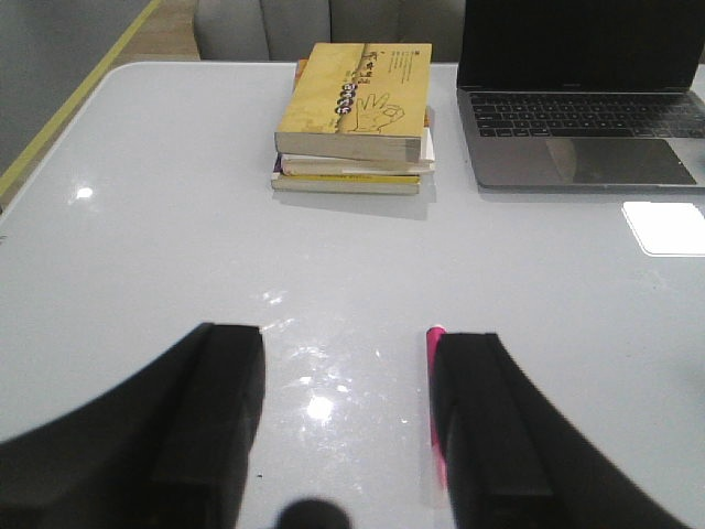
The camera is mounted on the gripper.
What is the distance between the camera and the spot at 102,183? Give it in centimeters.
About 57.3 cm from the camera.
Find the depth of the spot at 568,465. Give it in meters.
Approximately 0.075 m.
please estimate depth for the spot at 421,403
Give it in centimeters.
Maybe 38.3 cm.
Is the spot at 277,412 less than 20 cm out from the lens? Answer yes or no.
No.
